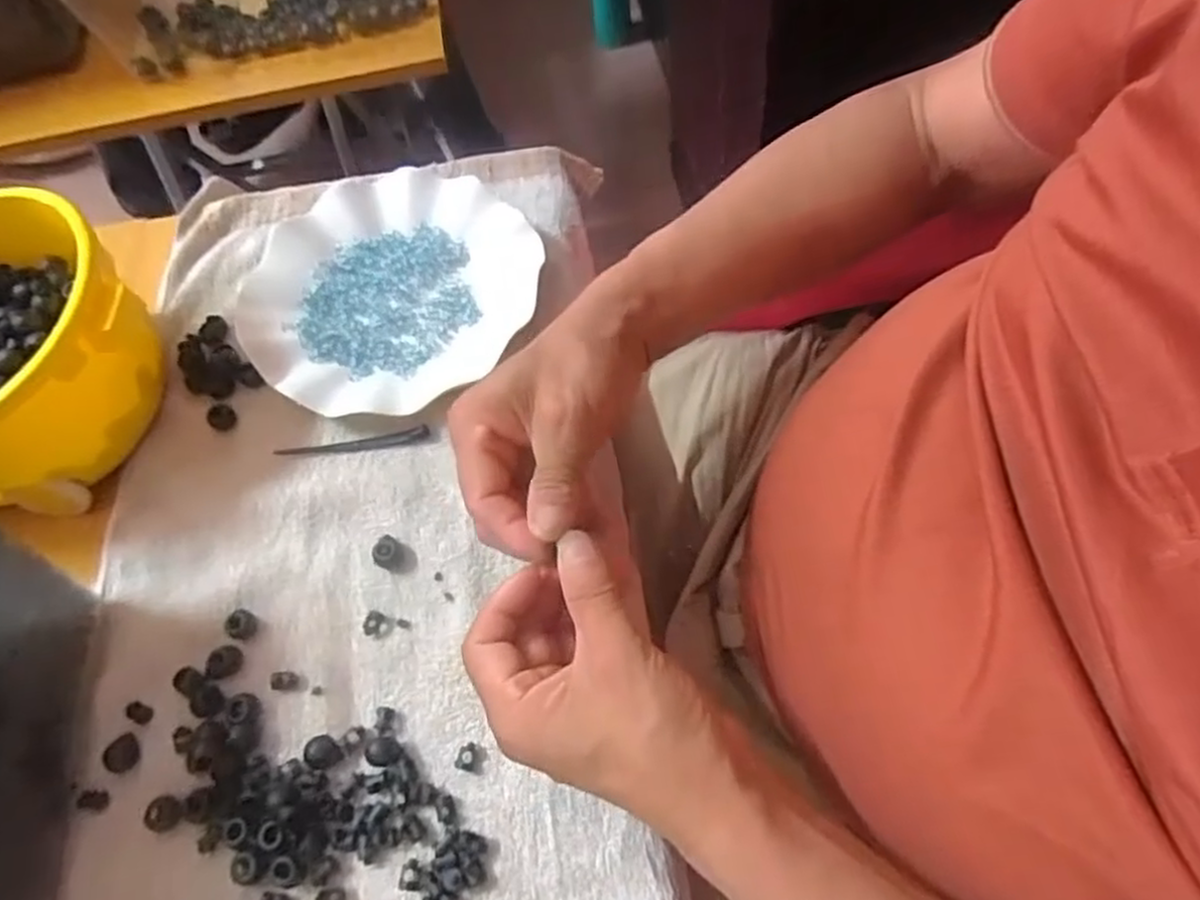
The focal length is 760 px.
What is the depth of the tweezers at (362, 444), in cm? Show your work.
Edge pixels: (276, 455), (430, 428)
Physical size across the view ≈ 9.1 cm
Size in pixels = √((430 - 276)² + (455 - 428)²) = 156 px
Depth = focal length × physical size / size in pixels = 760 × 9.1 / 156 = 44.3 cm
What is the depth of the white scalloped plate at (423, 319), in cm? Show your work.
Edge pixels: (232, 304), (537, 304)
Physical size across the view ≈ 19.3 cm
Size in pixels = 537 - 232 = 305 px
Depth = focal length × physical size / size in pixels = 760 × 19.3 / 305 = 48.1 cm
